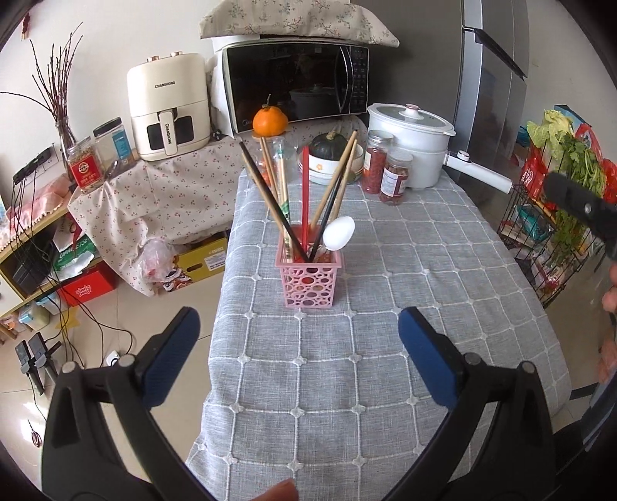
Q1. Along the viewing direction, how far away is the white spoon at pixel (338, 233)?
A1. 26.3 cm

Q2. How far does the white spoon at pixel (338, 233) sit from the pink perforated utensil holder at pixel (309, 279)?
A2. 6.9 cm

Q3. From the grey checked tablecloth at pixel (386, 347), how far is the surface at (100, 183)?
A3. 74.3 cm

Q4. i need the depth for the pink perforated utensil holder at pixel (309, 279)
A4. 28.8 cm

